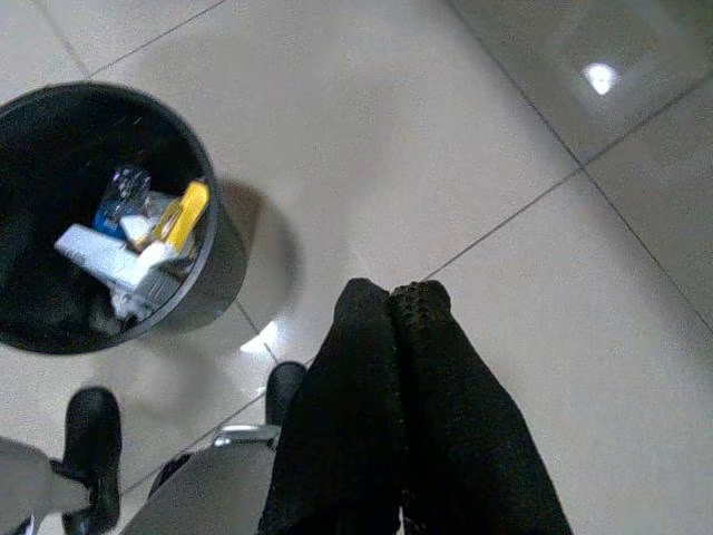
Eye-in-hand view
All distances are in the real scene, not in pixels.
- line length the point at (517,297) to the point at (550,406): 15.6 cm
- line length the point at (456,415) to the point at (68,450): 65.2 cm
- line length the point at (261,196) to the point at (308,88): 18.3 cm
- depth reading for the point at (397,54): 69.7 cm
